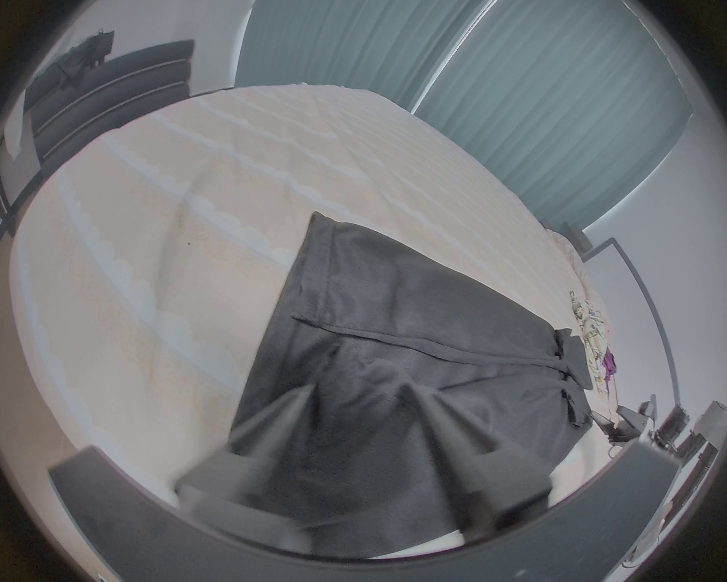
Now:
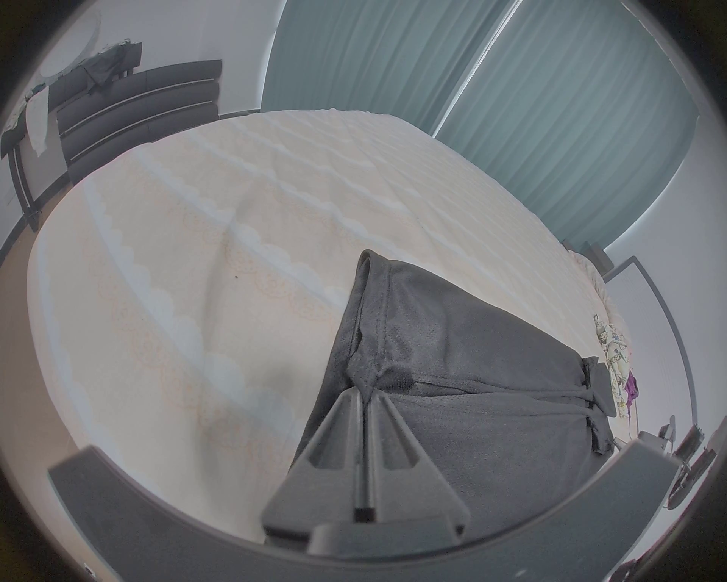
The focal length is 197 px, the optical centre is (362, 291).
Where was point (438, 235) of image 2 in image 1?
[399, 202]
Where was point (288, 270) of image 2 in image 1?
[238, 234]
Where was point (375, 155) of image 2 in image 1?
[341, 127]
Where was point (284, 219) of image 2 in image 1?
[238, 189]
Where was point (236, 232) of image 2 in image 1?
[191, 203]
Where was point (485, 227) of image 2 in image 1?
[454, 198]
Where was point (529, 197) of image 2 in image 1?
[508, 176]
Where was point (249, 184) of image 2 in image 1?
[207, 159]
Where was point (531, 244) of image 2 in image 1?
[504, 219]
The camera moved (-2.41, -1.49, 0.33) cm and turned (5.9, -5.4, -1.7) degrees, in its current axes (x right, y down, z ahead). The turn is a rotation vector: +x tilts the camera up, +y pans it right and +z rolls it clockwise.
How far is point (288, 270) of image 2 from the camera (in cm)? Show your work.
Same point in image 1: (238, 234)
Lens distortion: too large to triangulate
Depth by eye ≈ 13.0 cm
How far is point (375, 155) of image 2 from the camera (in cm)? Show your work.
Same point in image 1: (341, 127)
Lens distortion: too large to triangulate
Depth by eye ≈ 32.3 cm
